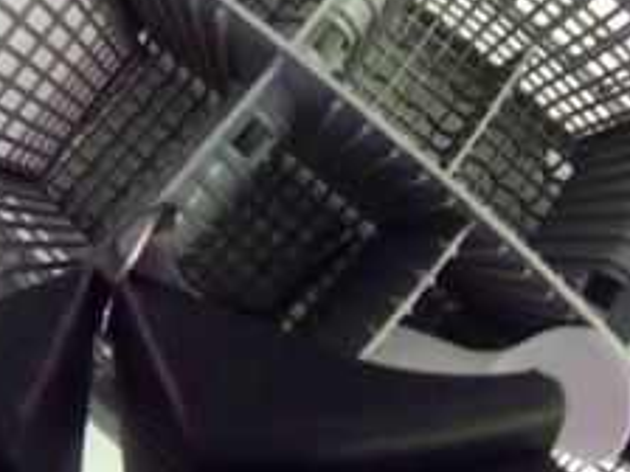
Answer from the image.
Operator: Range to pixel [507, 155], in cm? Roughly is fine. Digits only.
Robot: 22
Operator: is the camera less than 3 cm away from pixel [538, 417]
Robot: No.
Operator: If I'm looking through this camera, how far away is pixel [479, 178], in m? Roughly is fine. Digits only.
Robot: 0.22
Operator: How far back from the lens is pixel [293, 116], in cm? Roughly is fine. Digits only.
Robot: 14
